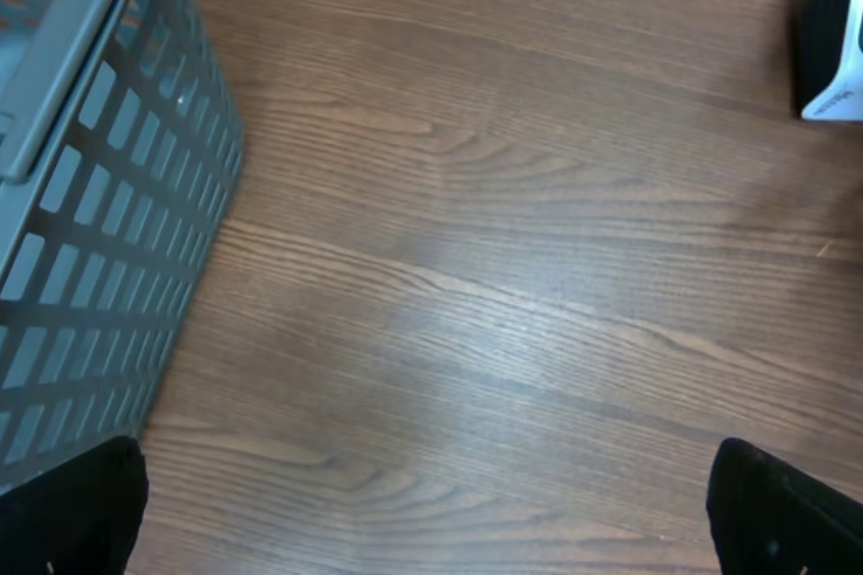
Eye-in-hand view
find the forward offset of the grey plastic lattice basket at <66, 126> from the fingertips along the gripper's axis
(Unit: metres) 0.123 m
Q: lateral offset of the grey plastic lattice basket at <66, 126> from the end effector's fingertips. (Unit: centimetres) Left by 12.5 cm
